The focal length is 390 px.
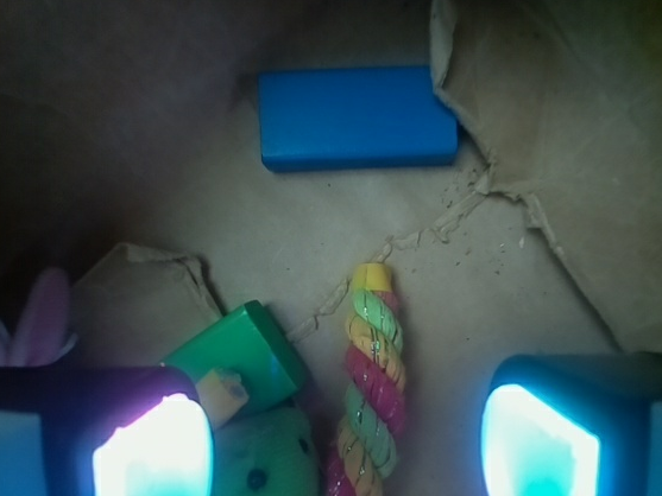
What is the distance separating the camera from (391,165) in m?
0.135

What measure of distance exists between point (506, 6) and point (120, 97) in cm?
13.3

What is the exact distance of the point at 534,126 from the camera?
0.134 meters

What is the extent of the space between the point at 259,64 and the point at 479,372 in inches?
5.14

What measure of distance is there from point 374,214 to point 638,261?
9.1 cm

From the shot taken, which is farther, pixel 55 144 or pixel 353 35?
pixel 353 35

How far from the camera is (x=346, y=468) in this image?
101 mm

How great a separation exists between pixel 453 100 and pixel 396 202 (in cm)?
3.8

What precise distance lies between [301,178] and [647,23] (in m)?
0.126

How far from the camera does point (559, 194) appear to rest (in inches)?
5.24

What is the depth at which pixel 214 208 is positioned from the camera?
13.8 centimetres

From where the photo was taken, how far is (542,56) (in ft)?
0.439

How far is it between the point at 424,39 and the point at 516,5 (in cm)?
3.4

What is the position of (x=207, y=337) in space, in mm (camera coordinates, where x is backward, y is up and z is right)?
(-113, -26, -36)

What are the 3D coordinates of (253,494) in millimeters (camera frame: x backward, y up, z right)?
(-86, -56, -18)

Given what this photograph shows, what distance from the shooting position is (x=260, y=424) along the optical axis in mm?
100

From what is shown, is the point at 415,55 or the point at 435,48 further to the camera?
the point at 415,55

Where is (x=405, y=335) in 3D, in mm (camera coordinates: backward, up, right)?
(-134, -30, 26)

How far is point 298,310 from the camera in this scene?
0.135m

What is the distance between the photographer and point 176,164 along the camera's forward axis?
13.7 cm
